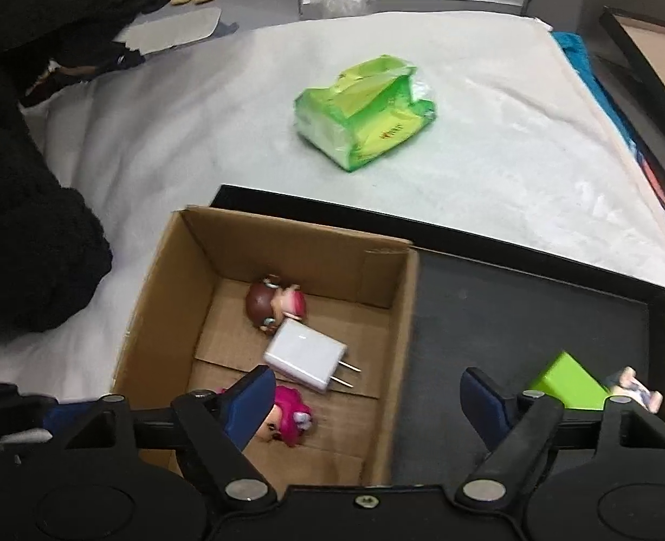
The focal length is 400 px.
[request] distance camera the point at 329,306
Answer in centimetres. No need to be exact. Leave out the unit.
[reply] 31
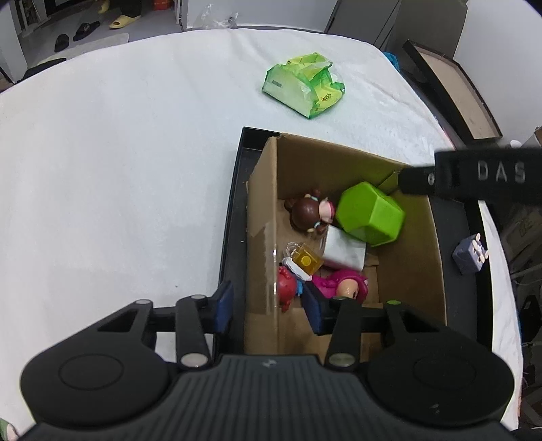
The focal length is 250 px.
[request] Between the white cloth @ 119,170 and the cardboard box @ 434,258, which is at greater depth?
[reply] white cloth
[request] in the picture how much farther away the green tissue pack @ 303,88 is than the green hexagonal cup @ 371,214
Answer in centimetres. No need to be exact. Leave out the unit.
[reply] 10
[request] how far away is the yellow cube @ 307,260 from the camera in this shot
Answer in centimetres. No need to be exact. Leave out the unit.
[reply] 22
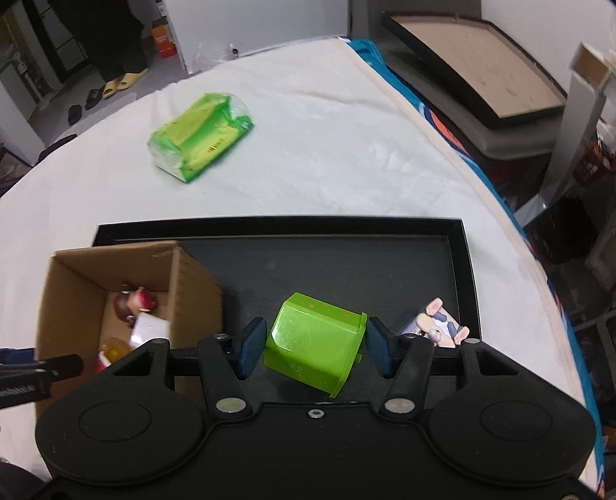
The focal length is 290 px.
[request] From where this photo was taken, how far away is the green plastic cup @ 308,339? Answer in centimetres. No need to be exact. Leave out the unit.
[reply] 13
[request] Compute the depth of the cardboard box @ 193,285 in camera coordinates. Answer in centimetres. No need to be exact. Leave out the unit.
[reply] 19
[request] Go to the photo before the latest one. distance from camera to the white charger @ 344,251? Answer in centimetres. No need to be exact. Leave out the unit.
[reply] 23
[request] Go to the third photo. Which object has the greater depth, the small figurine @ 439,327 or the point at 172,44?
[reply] point at 172,44
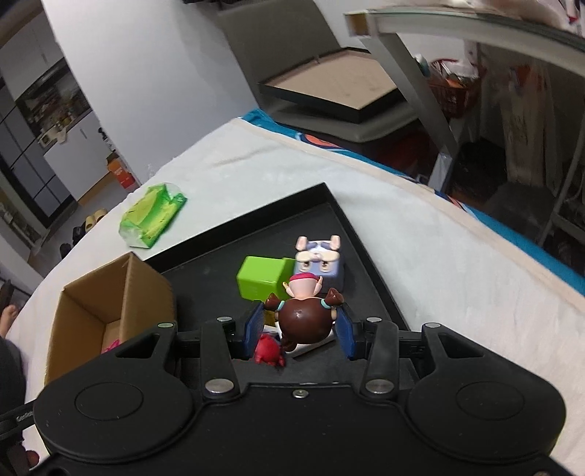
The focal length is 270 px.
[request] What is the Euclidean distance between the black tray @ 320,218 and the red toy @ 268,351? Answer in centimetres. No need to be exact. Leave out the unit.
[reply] 18
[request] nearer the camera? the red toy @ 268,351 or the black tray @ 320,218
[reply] red toy
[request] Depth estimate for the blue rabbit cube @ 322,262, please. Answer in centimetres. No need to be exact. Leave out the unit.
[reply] 26
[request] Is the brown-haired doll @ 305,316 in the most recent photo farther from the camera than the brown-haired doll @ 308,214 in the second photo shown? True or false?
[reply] false
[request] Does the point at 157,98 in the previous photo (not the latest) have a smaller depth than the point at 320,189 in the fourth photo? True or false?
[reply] false
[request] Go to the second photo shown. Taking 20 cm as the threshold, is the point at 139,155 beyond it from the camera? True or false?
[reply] true
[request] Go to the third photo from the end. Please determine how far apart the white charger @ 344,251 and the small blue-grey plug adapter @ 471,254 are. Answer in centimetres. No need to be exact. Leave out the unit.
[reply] 23
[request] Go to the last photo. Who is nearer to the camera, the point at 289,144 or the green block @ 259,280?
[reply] green block @ 259,280
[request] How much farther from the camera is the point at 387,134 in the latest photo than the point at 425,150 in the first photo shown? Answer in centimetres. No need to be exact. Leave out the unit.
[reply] 11
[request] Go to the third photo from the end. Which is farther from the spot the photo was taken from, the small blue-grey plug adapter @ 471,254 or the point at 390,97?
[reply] point at 390,97
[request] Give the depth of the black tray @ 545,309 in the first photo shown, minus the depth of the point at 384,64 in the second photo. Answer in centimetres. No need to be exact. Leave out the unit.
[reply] -19
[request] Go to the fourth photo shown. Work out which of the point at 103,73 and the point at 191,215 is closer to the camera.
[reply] point at 191,215
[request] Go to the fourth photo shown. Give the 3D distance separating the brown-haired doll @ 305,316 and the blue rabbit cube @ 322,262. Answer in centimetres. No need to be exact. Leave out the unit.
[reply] 14
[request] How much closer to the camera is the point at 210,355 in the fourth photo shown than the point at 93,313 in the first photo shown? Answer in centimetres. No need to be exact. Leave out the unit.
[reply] 27
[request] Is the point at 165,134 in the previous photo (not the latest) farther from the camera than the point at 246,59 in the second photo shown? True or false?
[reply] false
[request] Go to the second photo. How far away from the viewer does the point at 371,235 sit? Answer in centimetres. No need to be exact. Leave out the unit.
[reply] 23
